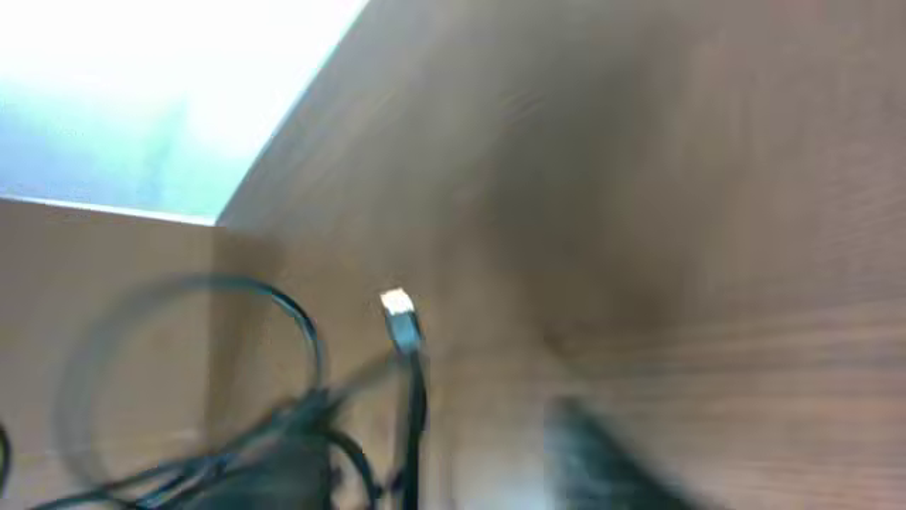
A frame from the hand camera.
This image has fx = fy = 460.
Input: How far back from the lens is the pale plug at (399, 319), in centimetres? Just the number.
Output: 35.9
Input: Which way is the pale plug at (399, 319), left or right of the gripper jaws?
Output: left
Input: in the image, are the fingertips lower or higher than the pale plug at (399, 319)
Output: lower
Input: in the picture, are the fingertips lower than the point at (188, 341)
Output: yes
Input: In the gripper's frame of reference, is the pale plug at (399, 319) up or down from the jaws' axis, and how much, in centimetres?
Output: 12.5 down
